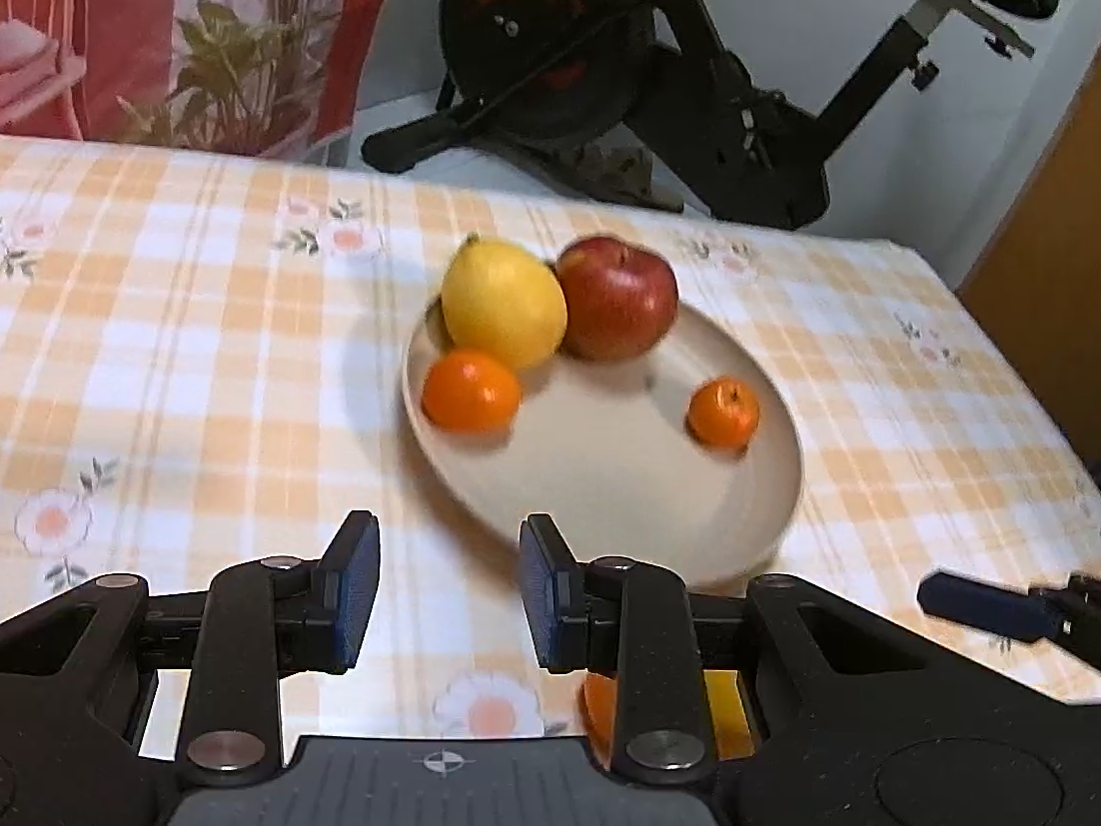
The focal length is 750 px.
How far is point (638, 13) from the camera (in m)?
1.170
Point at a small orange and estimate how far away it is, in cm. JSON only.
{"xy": [471, 390], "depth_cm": 30.8}
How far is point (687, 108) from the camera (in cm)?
121.6
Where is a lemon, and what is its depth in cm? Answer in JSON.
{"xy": [504, 306], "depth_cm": 32.6}
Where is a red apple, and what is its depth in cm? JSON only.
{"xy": [614, 298], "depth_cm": 34.2}
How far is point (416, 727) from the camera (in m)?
0.230
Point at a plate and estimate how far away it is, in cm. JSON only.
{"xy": [660, 506], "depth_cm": 31.9}
